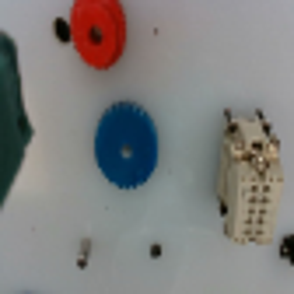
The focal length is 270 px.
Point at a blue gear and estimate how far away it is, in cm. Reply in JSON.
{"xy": [127, 141], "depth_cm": 25.4}
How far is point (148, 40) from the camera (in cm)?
22.9
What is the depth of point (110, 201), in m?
0.29
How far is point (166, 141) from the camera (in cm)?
25.5
